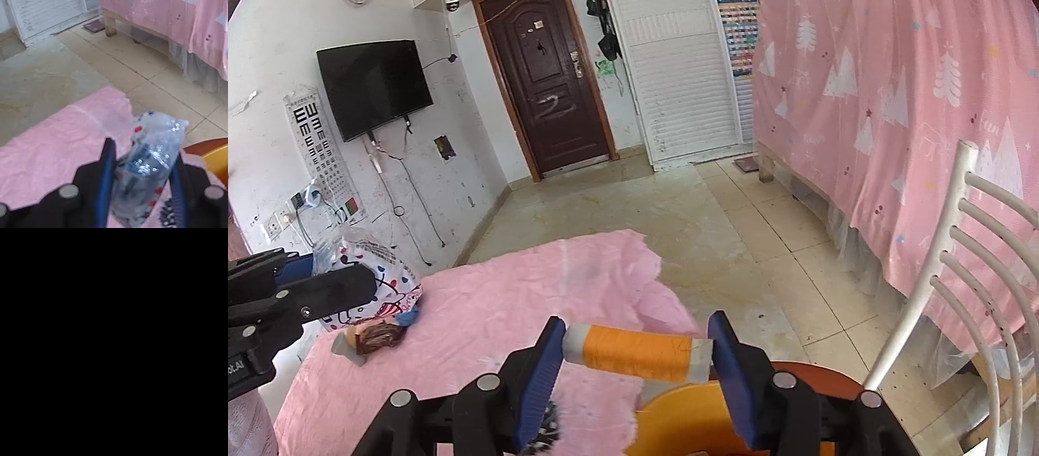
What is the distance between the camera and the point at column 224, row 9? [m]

1.01

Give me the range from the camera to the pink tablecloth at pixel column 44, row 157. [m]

0.30

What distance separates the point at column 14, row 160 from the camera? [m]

0.31

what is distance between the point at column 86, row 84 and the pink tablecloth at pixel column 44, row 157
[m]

1.38

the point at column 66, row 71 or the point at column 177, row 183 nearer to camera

point at column 177, row 183

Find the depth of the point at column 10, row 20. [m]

2.35

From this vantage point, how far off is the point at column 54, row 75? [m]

1.82

